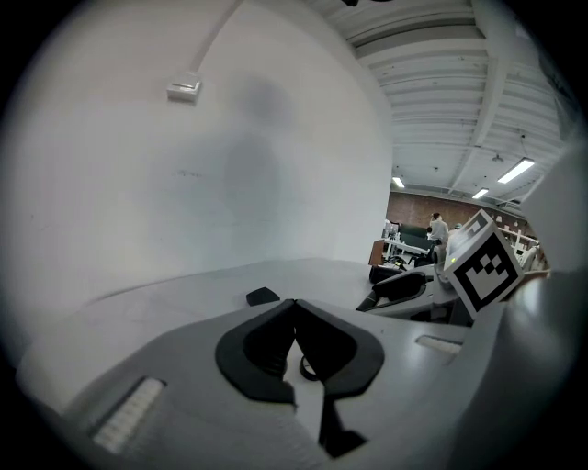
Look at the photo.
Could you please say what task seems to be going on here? Possibly picking up small items from a table
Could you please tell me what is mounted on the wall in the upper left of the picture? It is a small white box with a strip running up the wall from it.
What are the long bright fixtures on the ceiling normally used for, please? They are normally used to light up the room.
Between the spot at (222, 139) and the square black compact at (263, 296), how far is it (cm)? 46.9 cm
